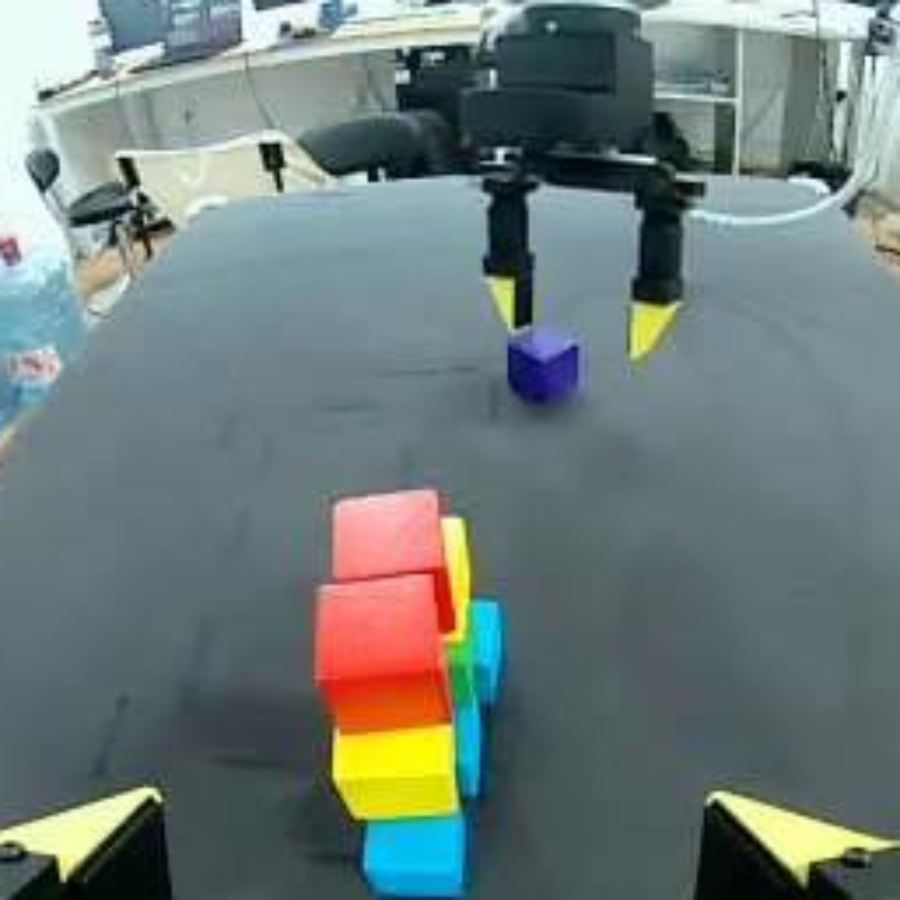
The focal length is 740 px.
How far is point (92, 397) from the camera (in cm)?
49.5
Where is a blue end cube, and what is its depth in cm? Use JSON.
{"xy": [414, 859], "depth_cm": 22.3}
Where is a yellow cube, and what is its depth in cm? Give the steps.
Position in the image: (400, 772)
Edge pixels: (334, 776), (452, 769)
Size in pixels = √((452 - 334)² + (776 - 769)²) = 118 px
True size ≈ 3.1 cm
Distance from the camera = focal length × true size / size in pixels = 740 × 3.1 / 118 = 19.4 cm
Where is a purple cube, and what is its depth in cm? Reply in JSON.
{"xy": [541, 358], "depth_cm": 40.6}
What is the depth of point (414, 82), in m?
2.133
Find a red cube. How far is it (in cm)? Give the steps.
Position in the image: (383, 677)
Edge pixels: (372, 583), (387, 729)
Size in pixels = √((387 - 372)² + (729 - 583)²) = 147 px
True size ≈ 3.8 cm
Distance from the camera = focal length × true size / size in pixels = 740 × 3.8 / 147 = 19.1 cm
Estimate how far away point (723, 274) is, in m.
0.521
